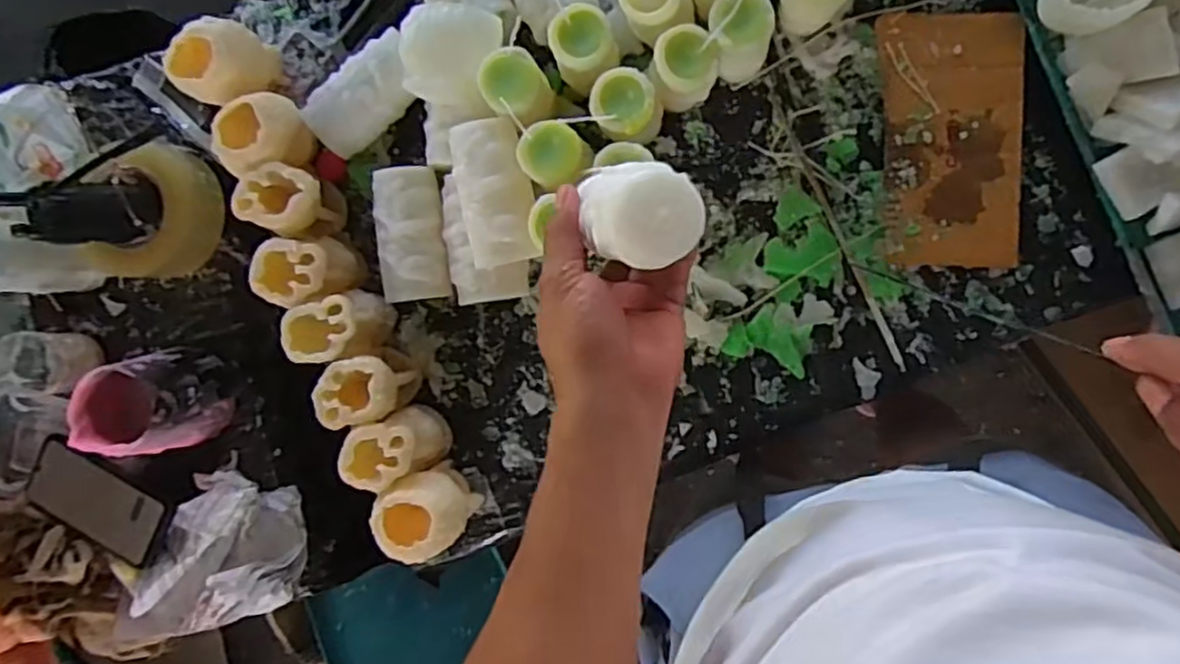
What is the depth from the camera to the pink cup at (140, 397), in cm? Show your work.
Edge pixels: (65, 422), (230, 389)
Actual size parallel to the image plane ≈ 16.0 cm
Size in pixels = √((230 - 65)² + (422 - 389)²) = 168 px
Focal length ≈ 720 px
Depth = focal length × actual size / size in pixels = 720 × 16.0 / 168 = 68.6 cm
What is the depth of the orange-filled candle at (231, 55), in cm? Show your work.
Edge pixels: (162, 61), (282, 61)
Actual size parallel to the image plane ≈ 11.5 cm
Size in pixels = 282 - 162 = 120 px
Depth = focal length × actual size / size in pixels = 720 × 11.5 / 120 = 69.0 cm
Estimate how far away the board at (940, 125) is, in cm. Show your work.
Edge pixels: (949, 13), (949, 266)
Actual size parallel to the image plane ≈ 21.7 cm
Size in pixels = 266 - 13 = 253 px
Depth = focal length × actual size / size in pixels = 720 × 21.7 / 253 = 61.8 cm
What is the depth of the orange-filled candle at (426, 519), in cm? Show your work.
Edge pixels: (461, 474), (383, 553)
Actual size parallel to the image plane ≈ 10.1 cm
Size in pixels = √((461 - 383)² + (553 - 474)²) = 111 px
Depth = focal length × actual size / size in pixels = 720 × 10.1 / 111 = 65.5 cm
